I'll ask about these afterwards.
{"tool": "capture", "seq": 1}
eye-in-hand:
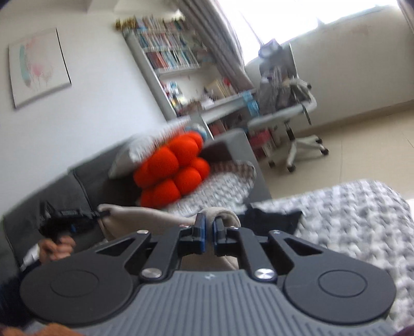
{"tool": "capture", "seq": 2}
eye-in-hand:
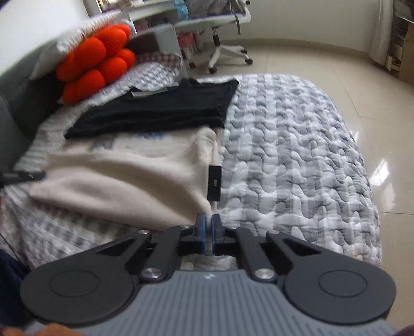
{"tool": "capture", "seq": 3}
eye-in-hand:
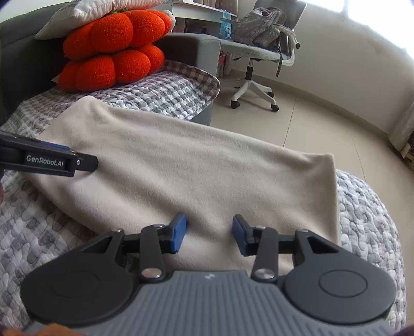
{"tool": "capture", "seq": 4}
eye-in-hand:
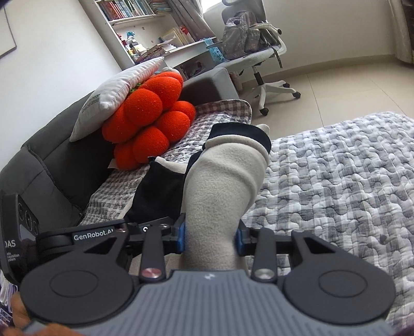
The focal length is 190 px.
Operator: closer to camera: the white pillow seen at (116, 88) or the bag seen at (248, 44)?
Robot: the white pillow
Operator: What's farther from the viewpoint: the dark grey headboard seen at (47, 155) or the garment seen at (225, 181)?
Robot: the dark grey headboard
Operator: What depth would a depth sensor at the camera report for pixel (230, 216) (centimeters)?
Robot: 11.3 cm
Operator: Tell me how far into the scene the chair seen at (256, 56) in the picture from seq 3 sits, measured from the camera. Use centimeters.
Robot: 107.5 cm
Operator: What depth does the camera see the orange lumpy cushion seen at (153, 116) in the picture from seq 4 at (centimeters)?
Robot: 59.4 cm
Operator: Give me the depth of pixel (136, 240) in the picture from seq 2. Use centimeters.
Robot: 7.7 cm
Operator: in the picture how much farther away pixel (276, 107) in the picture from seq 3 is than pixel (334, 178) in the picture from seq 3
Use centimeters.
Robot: 119.4 cm
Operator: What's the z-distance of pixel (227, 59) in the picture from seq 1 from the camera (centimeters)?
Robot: 196.0 cm
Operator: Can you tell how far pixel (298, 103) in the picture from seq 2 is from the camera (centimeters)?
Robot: 29.1 cm
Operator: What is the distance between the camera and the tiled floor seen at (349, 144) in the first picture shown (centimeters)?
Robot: 128.6 cm
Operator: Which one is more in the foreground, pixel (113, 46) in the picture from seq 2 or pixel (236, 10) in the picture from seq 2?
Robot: pixel (113, 46) in the picture from seq 2
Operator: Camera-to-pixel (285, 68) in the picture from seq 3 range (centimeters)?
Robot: 170.6 cm
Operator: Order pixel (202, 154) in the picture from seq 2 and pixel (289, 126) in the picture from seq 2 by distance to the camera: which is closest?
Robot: pixel (202, 154) in the picture from seq 2
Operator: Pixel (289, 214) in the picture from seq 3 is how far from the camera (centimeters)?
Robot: 16.8 cm
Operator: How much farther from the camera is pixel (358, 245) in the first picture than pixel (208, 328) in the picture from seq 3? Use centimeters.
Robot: 14.8 cm
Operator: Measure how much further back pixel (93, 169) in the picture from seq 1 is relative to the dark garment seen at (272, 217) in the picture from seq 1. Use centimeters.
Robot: 67.3 cm
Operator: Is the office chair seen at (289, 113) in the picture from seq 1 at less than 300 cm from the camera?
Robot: yes
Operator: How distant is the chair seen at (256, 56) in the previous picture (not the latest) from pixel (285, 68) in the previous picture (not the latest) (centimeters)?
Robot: 87.7 cm
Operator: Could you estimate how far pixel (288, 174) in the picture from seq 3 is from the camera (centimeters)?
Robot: 20.9 cm
